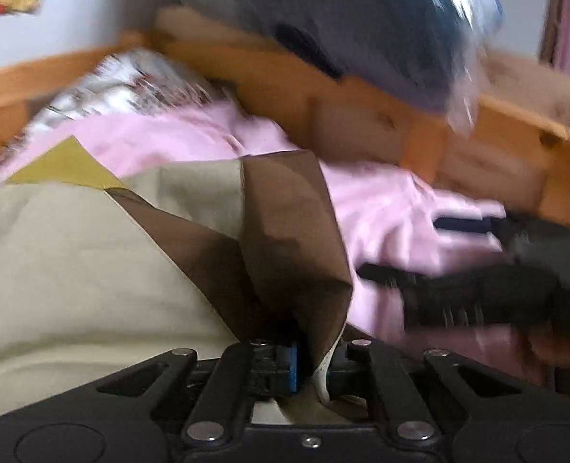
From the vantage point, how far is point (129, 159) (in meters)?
0.33

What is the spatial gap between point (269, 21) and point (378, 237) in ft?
0.93

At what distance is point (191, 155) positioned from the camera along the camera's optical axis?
365 mm

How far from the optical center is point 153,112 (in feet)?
1.27

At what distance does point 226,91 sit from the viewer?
0.49 meters

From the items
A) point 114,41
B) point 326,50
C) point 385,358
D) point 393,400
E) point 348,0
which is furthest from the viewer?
point 114,41

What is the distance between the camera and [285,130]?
50.9 cm

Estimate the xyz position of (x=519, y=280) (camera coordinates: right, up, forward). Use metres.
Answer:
(0.114, -0.023, 0.147)

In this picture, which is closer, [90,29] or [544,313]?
[544,313]

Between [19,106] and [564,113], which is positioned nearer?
[564,113]

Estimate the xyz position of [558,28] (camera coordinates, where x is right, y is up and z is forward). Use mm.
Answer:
(1894, 1476, 1668)

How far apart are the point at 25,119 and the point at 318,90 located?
434 mm

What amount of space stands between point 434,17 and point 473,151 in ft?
0.65

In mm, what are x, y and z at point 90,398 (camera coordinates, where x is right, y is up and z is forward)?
(-44, -37, 65)

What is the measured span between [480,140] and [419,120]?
0.08 m

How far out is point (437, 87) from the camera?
0.31 m

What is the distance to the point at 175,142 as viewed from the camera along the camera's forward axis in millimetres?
360

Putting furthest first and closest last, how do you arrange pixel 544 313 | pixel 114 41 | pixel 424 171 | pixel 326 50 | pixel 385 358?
pixel 114 41 → pixel 424 171 → pixel 326 50 → pixel 544 313 → pixel 385 358

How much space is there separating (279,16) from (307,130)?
179mm

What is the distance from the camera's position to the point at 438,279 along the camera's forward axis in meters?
0.17

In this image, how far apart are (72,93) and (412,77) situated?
0.44m

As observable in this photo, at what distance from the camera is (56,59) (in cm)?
41.4
